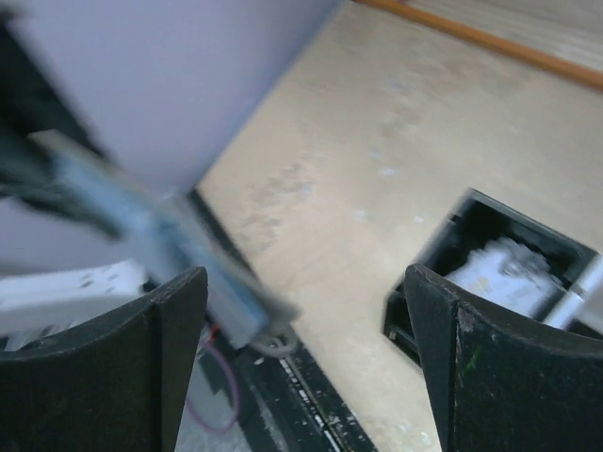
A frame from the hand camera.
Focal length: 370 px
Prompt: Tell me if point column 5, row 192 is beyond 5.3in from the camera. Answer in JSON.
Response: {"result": true}

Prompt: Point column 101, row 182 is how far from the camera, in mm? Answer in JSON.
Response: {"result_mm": 180}

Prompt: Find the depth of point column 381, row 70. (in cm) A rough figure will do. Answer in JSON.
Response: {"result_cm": 57}

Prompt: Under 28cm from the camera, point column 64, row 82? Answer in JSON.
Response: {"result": false}

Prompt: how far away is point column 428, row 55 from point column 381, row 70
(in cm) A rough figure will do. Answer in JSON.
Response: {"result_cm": 7}

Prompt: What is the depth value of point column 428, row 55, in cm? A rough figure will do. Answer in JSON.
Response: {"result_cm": 53}

